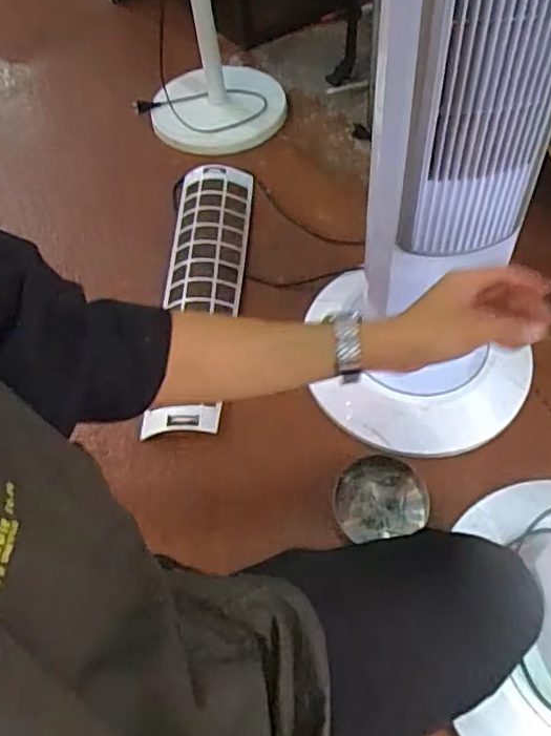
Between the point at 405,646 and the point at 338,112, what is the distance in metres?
1.044

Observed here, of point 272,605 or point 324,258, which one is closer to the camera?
point 272,605

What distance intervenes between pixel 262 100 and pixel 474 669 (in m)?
1.126

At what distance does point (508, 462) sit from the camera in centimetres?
104.6

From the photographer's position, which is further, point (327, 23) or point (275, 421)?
point (327, 23)

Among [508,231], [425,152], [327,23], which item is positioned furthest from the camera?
[327,23]

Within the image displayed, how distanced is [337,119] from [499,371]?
707 millimetres

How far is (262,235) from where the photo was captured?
1200 mm

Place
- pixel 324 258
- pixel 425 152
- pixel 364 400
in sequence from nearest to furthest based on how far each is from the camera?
pixel 425 152
pixel 364 400
pixel 324 258

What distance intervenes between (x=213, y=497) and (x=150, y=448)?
11.3 cm

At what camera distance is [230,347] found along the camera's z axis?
50.6 centimetres

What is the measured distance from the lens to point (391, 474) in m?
0.893

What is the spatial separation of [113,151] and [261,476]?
0.879 m

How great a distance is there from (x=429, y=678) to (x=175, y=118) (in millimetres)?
1115

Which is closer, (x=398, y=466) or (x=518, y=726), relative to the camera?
(x=518, y=726)

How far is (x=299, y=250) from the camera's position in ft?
3.809

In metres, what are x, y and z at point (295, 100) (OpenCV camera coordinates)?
(0.043, -0.601, 1.341)

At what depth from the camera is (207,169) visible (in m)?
1.200

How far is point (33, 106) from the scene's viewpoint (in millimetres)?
1432

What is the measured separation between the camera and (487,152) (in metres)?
0.560

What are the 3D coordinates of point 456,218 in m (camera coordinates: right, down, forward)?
(0.189, -0.156, 0.633)

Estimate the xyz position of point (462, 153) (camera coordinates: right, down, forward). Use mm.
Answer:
(177, -202, 562)

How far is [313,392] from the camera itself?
89.1 centimetres
